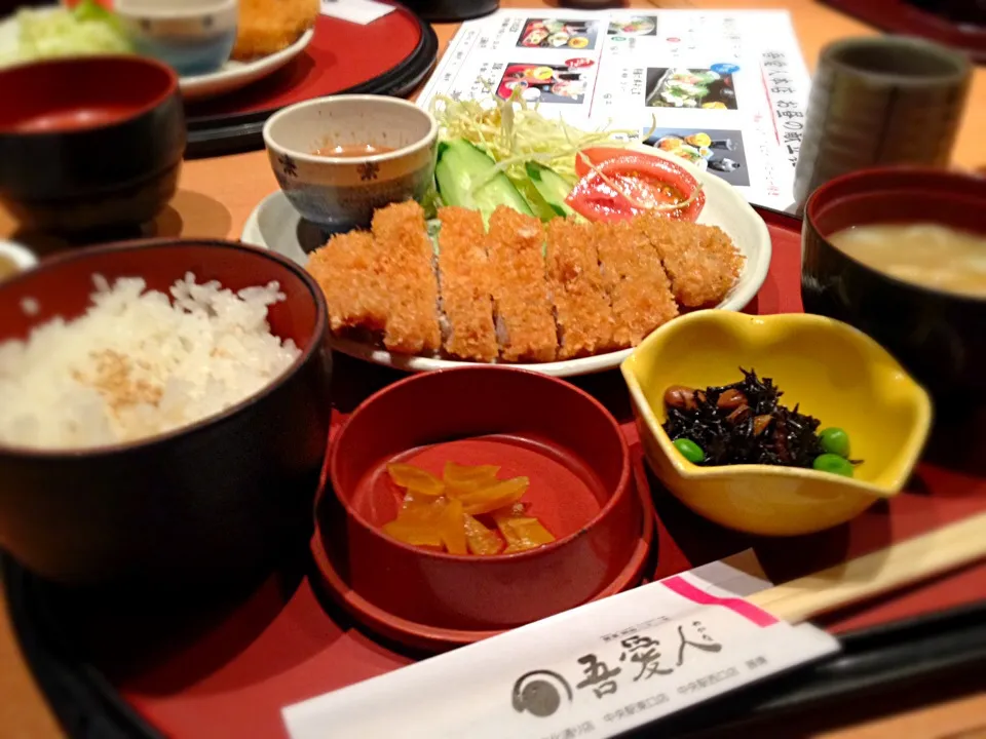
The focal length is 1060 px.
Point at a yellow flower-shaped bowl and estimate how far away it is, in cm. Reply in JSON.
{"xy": [805, 381], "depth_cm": 38.1}
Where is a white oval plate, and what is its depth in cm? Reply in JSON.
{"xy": [718, 212], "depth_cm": 48.6}
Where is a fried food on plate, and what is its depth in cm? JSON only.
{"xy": [518, 281], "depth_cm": 43.0}
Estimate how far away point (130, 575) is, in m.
0.30
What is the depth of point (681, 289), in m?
0.42
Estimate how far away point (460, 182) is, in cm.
52.8
